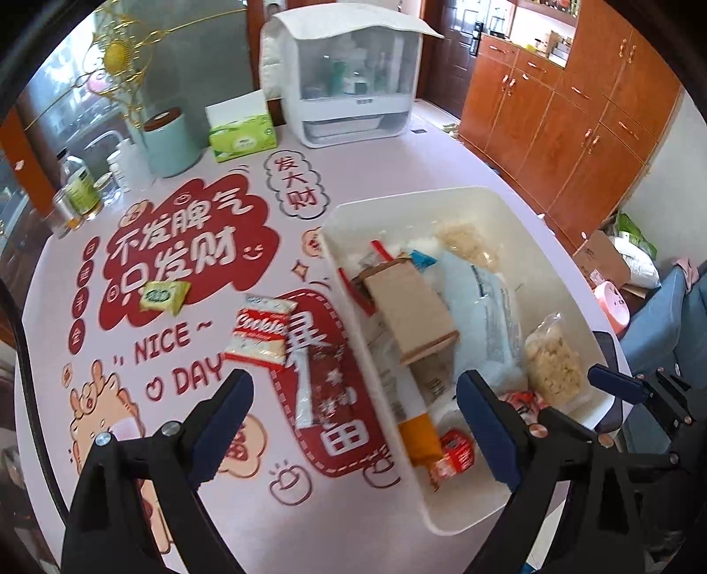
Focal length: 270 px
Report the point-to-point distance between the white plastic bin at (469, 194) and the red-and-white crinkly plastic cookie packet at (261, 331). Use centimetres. roughly 30.2 centimeters
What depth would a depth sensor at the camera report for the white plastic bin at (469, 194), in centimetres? roughly 31.0 centimeters
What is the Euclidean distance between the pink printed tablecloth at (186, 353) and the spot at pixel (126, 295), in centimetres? roughly 16.3 centimeters
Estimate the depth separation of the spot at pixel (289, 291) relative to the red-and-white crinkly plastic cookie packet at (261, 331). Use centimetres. roughly 4.3 centimeters
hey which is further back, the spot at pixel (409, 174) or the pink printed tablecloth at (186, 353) the spot at pixel (409, 174)
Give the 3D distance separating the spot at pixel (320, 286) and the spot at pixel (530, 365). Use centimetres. roughly 25.6 centimeters
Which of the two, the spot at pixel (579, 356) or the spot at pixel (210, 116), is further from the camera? the spot at pixel (210, 116)
